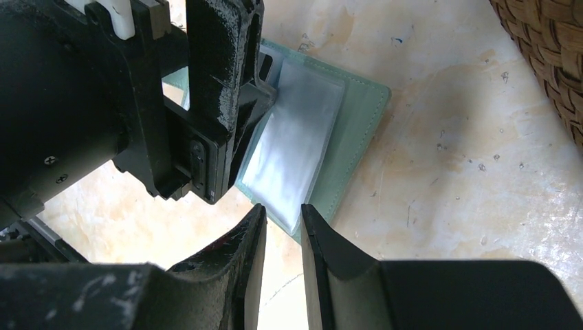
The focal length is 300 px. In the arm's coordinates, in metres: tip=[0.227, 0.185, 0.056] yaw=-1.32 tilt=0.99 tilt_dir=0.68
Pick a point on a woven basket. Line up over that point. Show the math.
Woven basket: at (541, 22)
Where the gripper would land: (322, 199)
Offset right in the picture ≈ 0.100 m
Offset up in the picture ≈ 0.067 m
Picture right, in the arm's axes = (cos(yaw), sin(yaw)) = (cos(-1.32), sin(-1.32)) = (0.248, -0.969)
Picture up, in the arm's axes = (-sin(yaw), cos(yaw)) = (0.969, 0.248)
Move = offset right × picture right + offset up × picture up = 0.100 × (0.248, -0.969) + 0.067 × (0.969, 0.248) = (0.090, -0.080) m
Target = tip + move = (0.227, 0.185) + (0.090, -0.080) = (0.317, 0.105) m
Distance to move = √(0.090² + (-0.080)²) = 0.120 m
Lined up before the move (within 0.02 m)? 0.120 ≥ 0.02, so no
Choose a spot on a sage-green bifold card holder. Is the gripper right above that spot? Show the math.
Sage-green bifold card holder: at (367, 95)
Where the gripper would land: (322, 199)
Offset right in the picture ≈ 0.030 m
Offset up in the picture ≈ 0.060 m
Picture right, in the arm's axes = (cos(yaw), sin(yaw)) = (cos(-1.32), sin(-1.32)) = (0.248, -0.969)
Picture up, in the arm's axes = (-sin(yaw), cos(yaw)) = (0.969, 0.248)
Move = offset right × picture right + offset up × picture up = 0.030 × (0.248, -0.969) + 0.060 × (0.969, 0.248) = (0.066, -0.014) m
Target = tip + move = (0.227, 0.185) + (0.066, -0.014) = (0.293, 0.171) m
Distance to move = √(0.066² + (-0.014)²) = 0.067 m
Lined up (within 0.02 m)? 0.067 ≥ 0.02, so no
